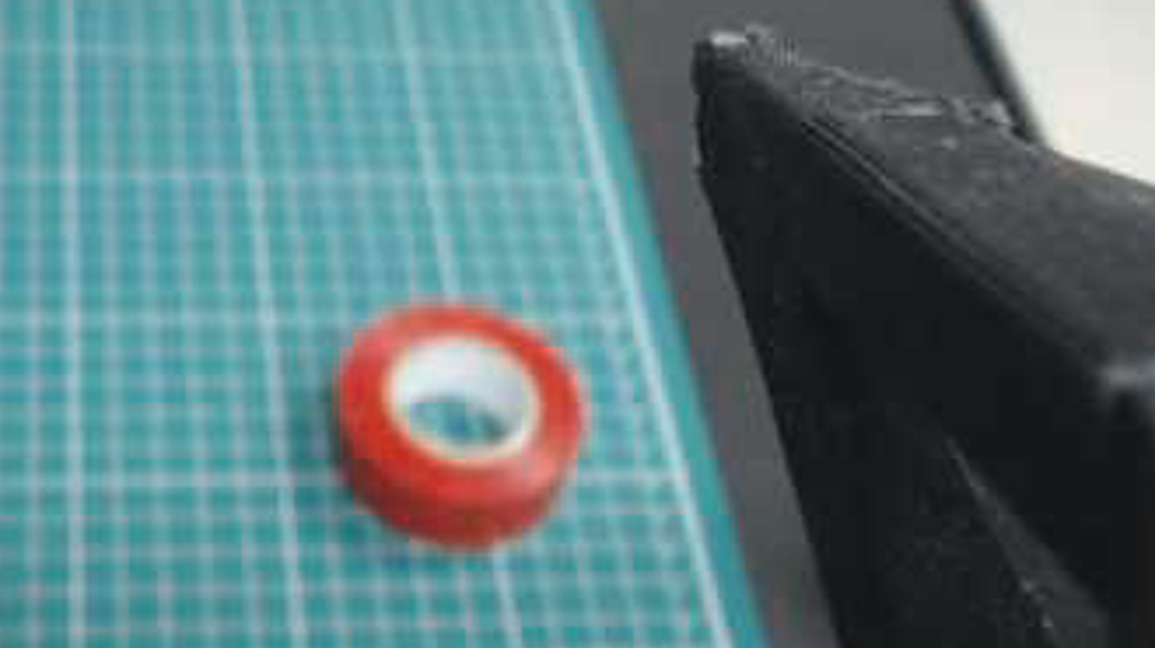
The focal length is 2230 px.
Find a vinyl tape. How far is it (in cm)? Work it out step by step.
Location: (453, 492)
Edges: (337, 387), (573, 465)
Size in the image = sqrt((573 - 337)^2 + (465 - 387)^2) = 249 px
Physical size: about 6.0 cm
Distance = focal length * physical size / size in the image = 2230 * 6.0 / 249 = 53.7 cm
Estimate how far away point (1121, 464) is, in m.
0.094
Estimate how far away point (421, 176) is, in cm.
62.7
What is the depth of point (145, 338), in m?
0.572
